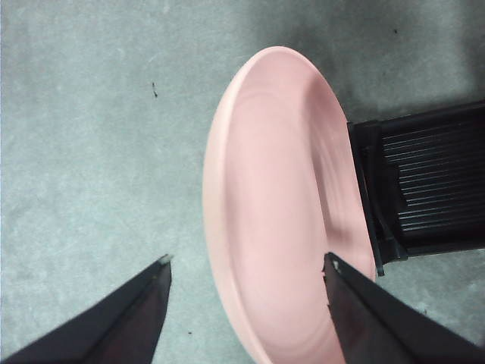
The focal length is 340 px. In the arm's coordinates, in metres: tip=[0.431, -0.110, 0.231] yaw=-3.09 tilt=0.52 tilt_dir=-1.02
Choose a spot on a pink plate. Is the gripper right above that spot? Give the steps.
Pink plate: at (277, 205)
Going straight down, the gripper lands at: (294, 242)
Gap right in the image ≈ -0.009 m
Gap up in the image ≈ 0.024 m
Image right, in the arm's axes = (cos(yaw), sin(yaw)) = (cos(-3.09), sin(-3.09)) = (-0.999, -0.052)
Image up, in the arm's axes = (-sin(yaw), cos(yaw)) = (0.052, -0.999)
Move = gap right × image right + gap up × image up = -0.009 × (-0.999, -0.052) + 0.024 × (0.052, -0.999) = (0.010, -0.024) m
Goal = tip + move = (0.431, -0.110) + (0.010, -0.024) = (0.441, -0.134) m
Length of the move = √(0.010² + (-0.024)²) = 0.026 m
Lined up (within 0.02 m)? 0.026 ≥ 0.02, so no
